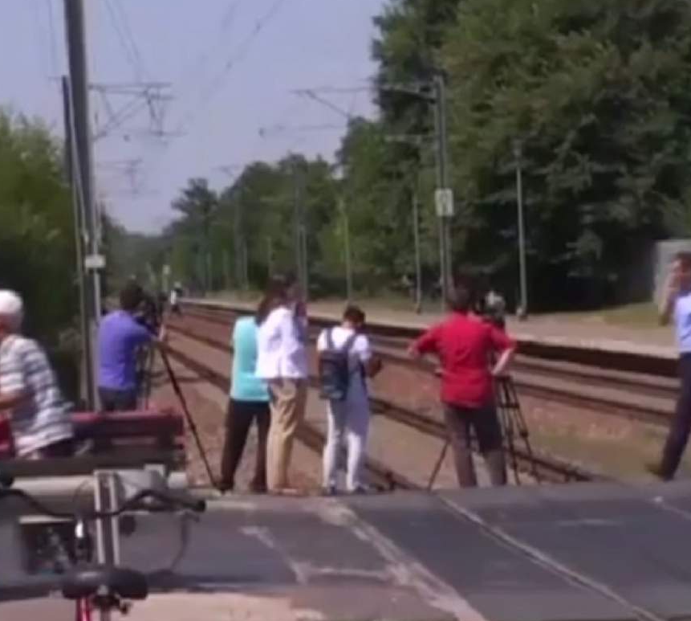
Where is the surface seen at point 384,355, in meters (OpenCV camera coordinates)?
(0.78, 0.91, 56.90)

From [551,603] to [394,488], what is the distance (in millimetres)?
11856

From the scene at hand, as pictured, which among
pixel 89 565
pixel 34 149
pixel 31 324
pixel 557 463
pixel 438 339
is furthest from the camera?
pixel 34 149

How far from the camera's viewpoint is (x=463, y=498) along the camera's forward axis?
2028cm

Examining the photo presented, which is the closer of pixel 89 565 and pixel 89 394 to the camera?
pixel 89 565

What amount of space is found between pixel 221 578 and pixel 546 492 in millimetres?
5725

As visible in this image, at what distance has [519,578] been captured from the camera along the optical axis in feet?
50.2

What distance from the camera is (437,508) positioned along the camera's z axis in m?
19.7

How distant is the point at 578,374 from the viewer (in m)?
47.1

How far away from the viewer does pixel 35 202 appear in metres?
62.1

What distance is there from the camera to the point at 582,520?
61.0ft

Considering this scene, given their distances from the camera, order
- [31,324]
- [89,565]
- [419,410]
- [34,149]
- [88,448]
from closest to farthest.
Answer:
[89,565], [88,448], [419,410], [31,324], [34,149]

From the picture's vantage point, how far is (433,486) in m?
25.4

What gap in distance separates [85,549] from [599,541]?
823 cm

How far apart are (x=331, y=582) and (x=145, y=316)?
12.2 meters

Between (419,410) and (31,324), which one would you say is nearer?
(419,410)

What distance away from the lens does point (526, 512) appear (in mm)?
19243

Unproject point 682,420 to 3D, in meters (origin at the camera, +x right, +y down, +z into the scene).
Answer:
(2.64, 0.86, 21.91)

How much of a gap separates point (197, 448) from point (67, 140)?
16.8 m

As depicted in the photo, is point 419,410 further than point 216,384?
No

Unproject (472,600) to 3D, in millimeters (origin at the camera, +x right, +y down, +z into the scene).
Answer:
(650, 1486, 14325)

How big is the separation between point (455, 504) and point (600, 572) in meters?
4.31

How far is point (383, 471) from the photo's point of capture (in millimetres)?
28312
